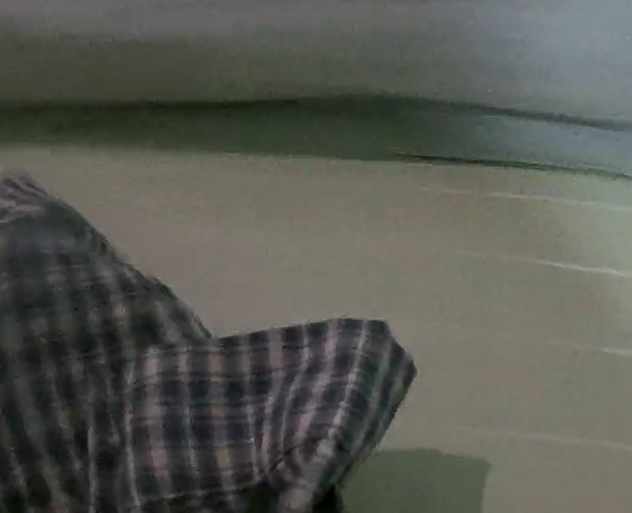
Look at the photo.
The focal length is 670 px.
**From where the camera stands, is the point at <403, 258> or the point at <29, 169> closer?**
the point at <403, 258>

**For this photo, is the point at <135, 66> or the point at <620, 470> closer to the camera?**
the point at <620, 470>

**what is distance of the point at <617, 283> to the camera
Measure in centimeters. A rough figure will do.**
25 cm

